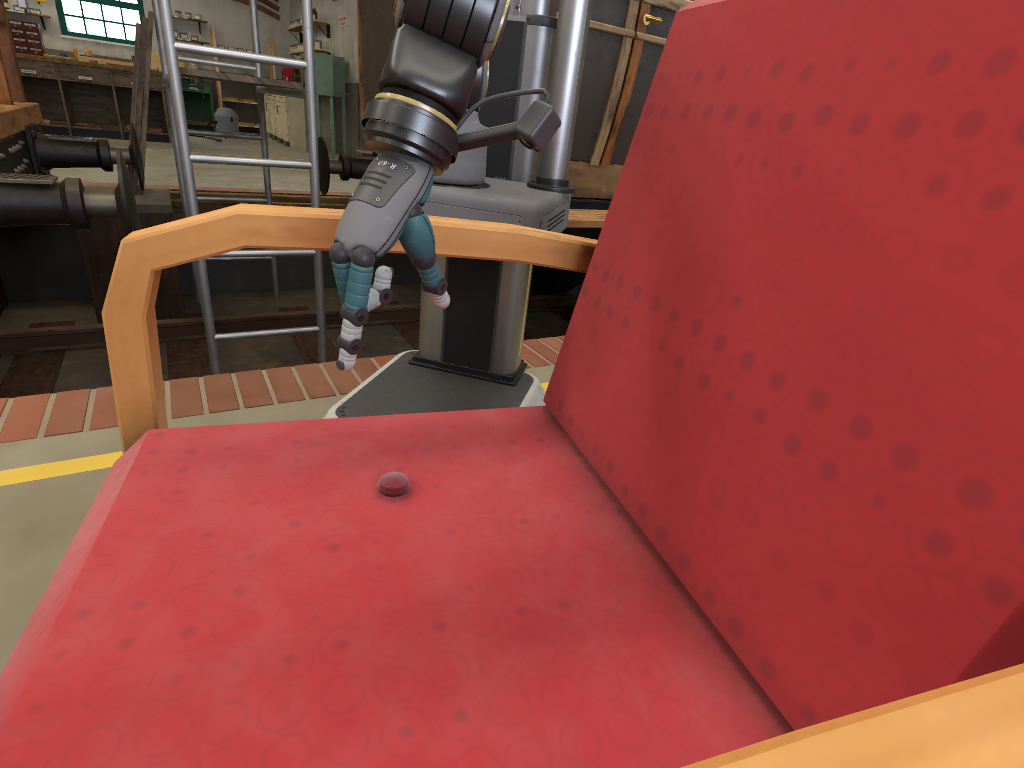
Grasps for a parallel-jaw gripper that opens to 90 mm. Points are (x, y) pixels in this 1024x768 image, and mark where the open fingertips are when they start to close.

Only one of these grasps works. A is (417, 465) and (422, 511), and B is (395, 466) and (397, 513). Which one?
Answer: B

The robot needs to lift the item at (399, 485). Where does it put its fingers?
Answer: [[351, 488], [433, 488]]

